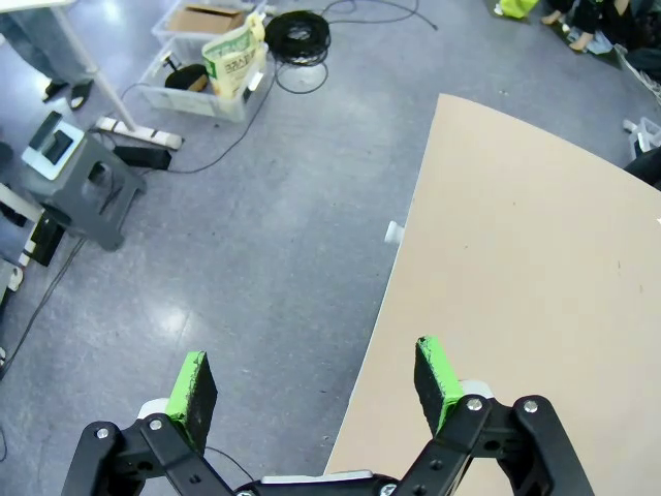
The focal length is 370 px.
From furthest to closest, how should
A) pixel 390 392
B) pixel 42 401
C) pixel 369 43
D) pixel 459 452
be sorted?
pixel 369 43
pixel 42 401
pixel 390 392
pixel 459 452

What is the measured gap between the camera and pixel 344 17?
1789 millimetres

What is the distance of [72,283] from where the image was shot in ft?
4.570

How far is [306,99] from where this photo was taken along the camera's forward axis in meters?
1.625

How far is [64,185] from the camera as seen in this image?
0.983 meters

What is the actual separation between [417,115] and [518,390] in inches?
58.33

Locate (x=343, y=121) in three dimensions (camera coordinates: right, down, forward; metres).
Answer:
(0.025, -0.653, 1.586)

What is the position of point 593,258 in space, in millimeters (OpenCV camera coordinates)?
(348, -11, 426)

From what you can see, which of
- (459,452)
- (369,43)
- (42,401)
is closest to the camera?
(459,452)

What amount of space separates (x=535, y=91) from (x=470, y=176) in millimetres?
1702

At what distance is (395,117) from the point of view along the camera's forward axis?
1.589 meters

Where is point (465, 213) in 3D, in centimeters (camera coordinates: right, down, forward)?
(15.7, -6.6, 43.8)

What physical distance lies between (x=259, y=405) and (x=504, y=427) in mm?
1298

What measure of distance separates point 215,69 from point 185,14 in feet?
1.421

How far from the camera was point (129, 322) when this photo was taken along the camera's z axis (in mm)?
1348

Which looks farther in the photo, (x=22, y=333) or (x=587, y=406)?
(x=22, y=333)

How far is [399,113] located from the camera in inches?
62.77

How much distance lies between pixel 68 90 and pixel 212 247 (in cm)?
152.2

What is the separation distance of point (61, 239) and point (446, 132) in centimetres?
177.4

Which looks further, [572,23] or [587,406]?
[572,23]

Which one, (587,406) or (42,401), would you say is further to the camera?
(42,401)

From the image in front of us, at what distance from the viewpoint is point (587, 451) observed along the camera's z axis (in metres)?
0.354

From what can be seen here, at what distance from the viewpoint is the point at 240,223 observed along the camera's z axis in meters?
1.456
